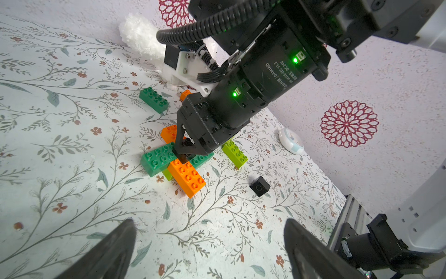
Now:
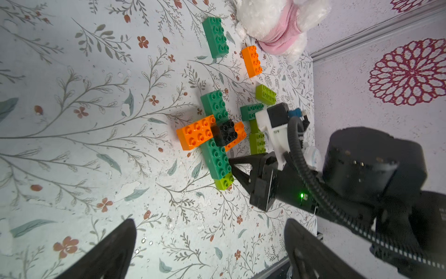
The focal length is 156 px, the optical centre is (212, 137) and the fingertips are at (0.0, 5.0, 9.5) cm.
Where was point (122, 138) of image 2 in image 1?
[107, 210]
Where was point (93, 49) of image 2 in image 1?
[56, 155]
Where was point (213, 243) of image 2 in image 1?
[246, 262]
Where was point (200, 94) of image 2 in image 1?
[162, 141]
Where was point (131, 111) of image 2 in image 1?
[107, 184]
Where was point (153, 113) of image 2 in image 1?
[127, 176]
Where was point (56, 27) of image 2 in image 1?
[19, 155]
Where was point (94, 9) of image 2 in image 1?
[48, 129]
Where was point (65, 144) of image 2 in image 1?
[53, 244]
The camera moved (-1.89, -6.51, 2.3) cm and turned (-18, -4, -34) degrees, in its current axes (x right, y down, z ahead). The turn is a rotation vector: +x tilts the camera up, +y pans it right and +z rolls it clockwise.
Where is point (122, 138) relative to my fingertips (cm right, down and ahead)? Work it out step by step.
Same point in image 1: (107, 210)
Lens distortion: small, but non-square pixels can throw off triangulation
Depth by eye: about 20.2 cm
Right of the camera: about -11.5 cm
Down from the camera: about 0.1 cm
Offset = (right, down, depth) - fingertips = (-11.5, 0.1, 20.2) - (0.0, 5.0, 9.5) = (-11.5, -4.9, 10.7) cm
Between the fingers? no
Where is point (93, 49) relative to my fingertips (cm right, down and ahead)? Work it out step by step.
Same point in image 1: (56, 155)
Lens distortion: small, but non-square pixels can throw off triangulation
Depth by eye: about 18.9 cm
Right of the camera: about -14.3 cm
Down from the camera: about -10.1 cm
Offset = (right, down, depth) - fingertips = (-14.3, -10.1, 18.9) - (0.0, 5.0, 9.5) = (-14.3, -15.1, 9.4) cm
Between the fingers? no
